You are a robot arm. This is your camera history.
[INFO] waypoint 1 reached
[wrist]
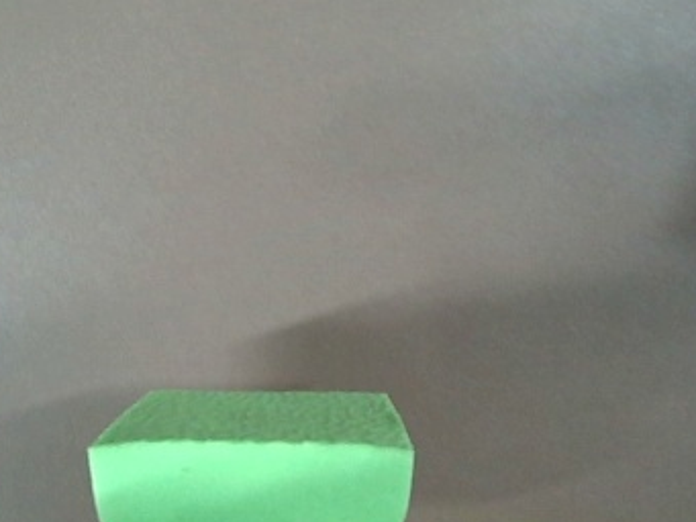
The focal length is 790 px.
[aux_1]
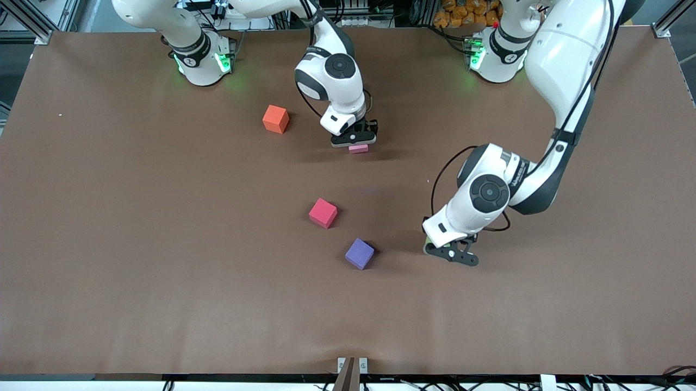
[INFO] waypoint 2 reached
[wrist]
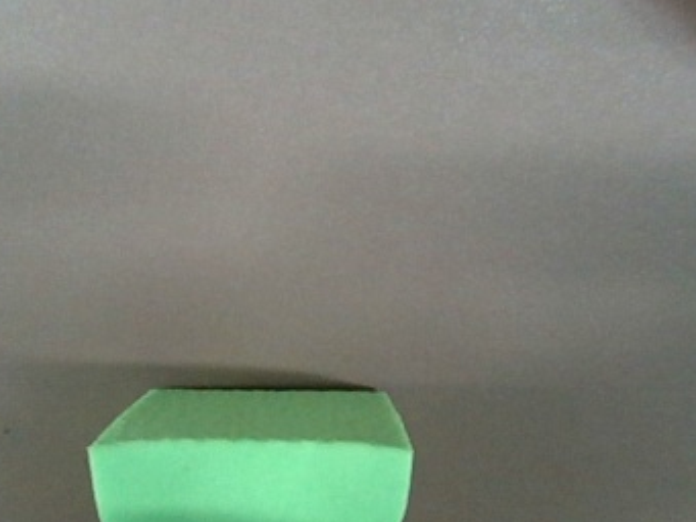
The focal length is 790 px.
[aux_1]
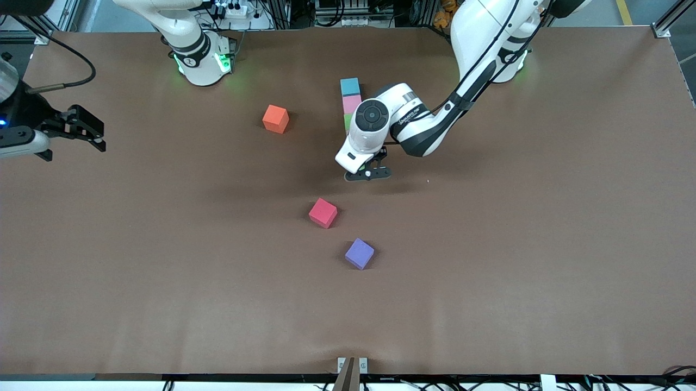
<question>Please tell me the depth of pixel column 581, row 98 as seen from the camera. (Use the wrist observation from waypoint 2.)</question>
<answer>18.8 cm.</answer>
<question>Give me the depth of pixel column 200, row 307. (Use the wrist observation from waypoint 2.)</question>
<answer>19.3 cm.</answer>
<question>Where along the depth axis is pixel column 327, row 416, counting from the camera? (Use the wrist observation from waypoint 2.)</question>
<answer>16.3 cm.</answer>
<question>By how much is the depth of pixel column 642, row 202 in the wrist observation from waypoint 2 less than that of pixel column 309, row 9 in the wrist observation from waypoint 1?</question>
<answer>4.5 cm.</answer>
